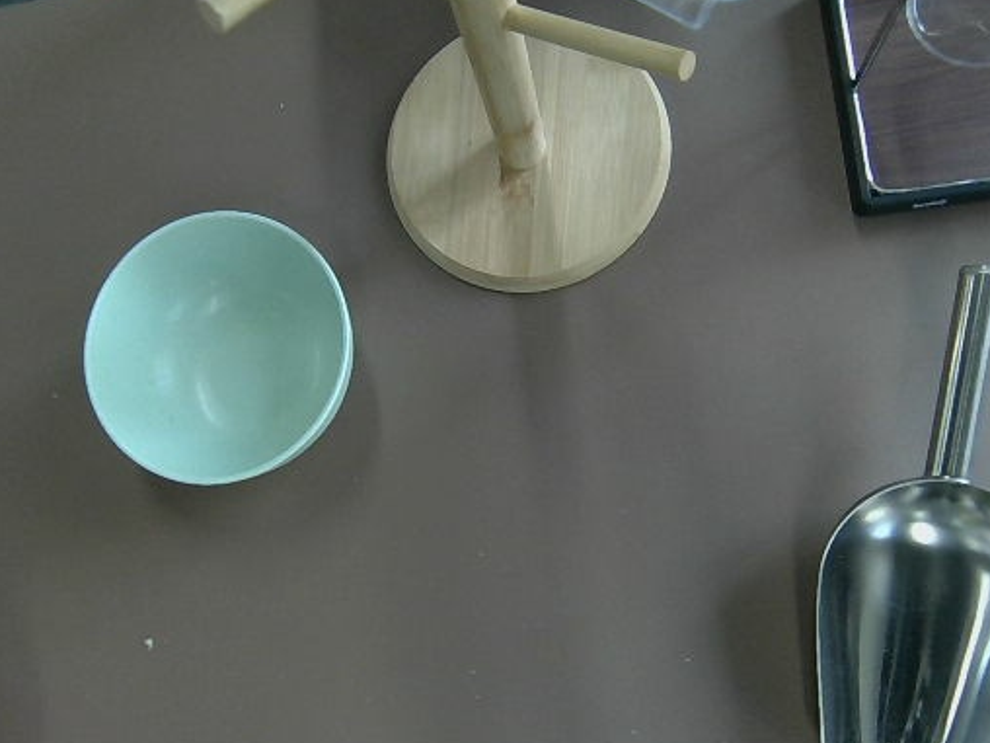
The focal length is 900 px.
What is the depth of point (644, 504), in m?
0.450
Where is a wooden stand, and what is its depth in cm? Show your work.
Location: (533, 143)
Opposite edges: (399, 107), (667, 174)
Apparent size = √((667 - 399)² + (174 - 107)²) = 276 px
Real size ≈ 14.8 cm
Distance = focal length · real size / apparent size = 900 · 14.8 / 276 = 48.3 cm
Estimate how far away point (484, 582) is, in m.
0.456
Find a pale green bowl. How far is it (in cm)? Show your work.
Location: (221, 326)
Opposite edges: (89, 390), (346, 304)
Apparent size = √((346 - 89)² + (390 - 304)²) = 271 px
Real size ≈ 13.3 cm
Distance = focal length · real size / apparent size = 900 · 13.3 / 271 = 44.2 cm
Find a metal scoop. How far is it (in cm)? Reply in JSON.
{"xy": [934, 599], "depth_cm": 40.5}
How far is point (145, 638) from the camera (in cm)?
47.7
